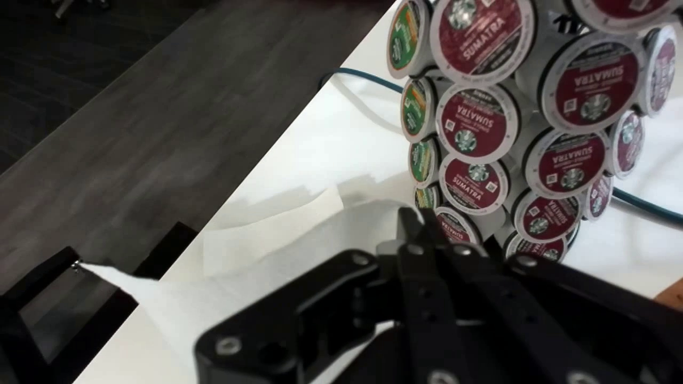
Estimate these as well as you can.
If I drew a straight line from the white countertop at 331,133 to the spot at pixel 145,349, how long would it be?
a: 24 inches b: 7 inches c: 13 inches d: 4 inches
c: 13 inches
what is distance of the white countertop at 331,133 to the camera
a: 31 inches b: 21 inches
b: 21 inches
Which is nearer to us in this shot, the spot at pixel 138,334 or the spot at pixel 468,82?
a: the spot at pixel 138,334 b: the spot at pixel 468,82
b: the spot at pixel 468,82
